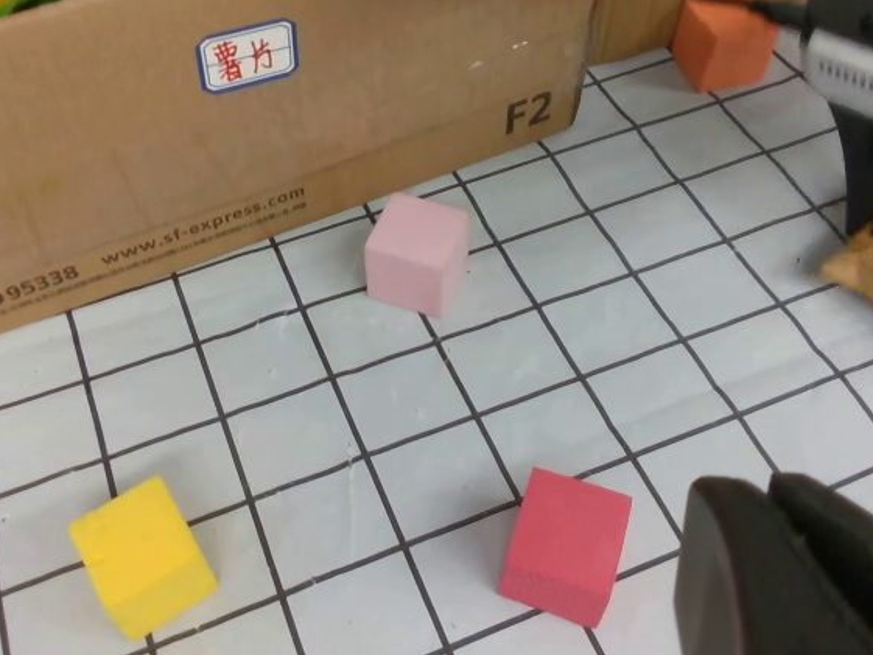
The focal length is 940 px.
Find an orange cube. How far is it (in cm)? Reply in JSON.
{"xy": [721, 41], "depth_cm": 47.4}
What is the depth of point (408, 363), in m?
0.41
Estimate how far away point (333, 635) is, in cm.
33.8
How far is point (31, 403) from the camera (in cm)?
40.1
